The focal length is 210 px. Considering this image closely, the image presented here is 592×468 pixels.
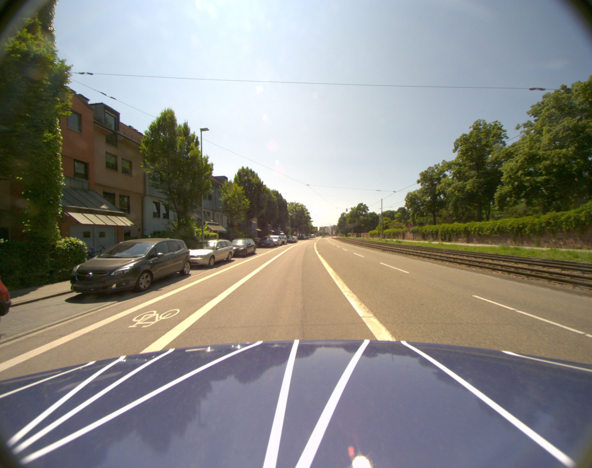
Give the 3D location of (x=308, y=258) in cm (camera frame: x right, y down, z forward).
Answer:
(86, 168, 1562)

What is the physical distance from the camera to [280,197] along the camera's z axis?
183 feet

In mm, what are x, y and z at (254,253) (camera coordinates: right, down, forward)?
(-4088, 1625, 19763)

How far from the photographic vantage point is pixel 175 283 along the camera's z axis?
8133 mm

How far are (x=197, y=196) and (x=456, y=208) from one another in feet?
120

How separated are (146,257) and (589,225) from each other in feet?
91.7

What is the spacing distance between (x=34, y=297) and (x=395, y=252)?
80.1ft

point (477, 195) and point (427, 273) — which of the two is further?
point (477, 195)

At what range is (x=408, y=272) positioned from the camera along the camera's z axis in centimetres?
981

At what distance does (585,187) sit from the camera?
17.7 metres

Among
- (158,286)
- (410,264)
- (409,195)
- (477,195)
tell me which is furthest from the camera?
(409,195)

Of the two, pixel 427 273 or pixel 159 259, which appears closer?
pixel 159 259

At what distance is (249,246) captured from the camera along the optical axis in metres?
18.3

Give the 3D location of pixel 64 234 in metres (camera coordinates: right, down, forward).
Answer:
(-10.90, -0.10, 9.74)

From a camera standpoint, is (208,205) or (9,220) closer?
(9,220)

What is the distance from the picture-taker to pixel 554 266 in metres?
11.1

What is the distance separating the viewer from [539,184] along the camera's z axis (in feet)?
74.8

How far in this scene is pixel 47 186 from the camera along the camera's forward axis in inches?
279

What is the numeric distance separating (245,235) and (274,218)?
53.6ft

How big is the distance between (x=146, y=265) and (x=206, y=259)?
4240 mm

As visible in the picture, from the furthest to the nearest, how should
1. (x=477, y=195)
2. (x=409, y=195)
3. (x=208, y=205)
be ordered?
(x=409, y=195), (x=477, y=195), (x=208, y=205)

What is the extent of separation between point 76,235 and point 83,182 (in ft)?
13.3

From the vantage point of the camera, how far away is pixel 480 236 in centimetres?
2561
